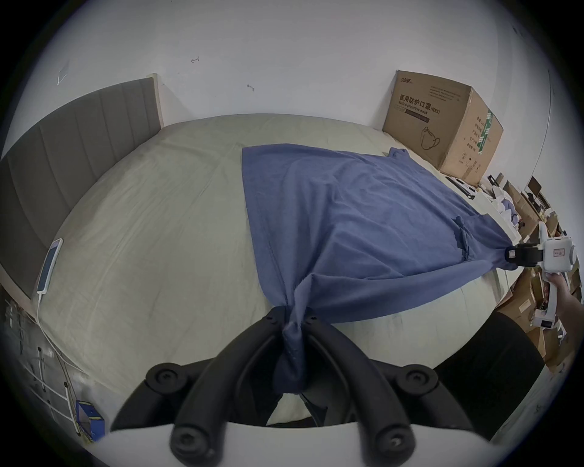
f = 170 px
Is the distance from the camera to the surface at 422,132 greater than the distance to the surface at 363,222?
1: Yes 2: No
1: Yes
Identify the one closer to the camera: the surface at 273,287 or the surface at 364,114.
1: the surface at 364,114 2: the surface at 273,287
2: the surface at 273,287
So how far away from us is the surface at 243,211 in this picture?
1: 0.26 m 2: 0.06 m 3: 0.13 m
1: 0.26 m
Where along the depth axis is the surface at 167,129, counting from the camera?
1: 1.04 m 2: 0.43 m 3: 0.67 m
3: 0.67 m
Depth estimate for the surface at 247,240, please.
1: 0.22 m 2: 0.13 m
1: 0.22 m
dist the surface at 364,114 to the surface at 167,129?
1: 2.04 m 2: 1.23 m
2: 1.23 m
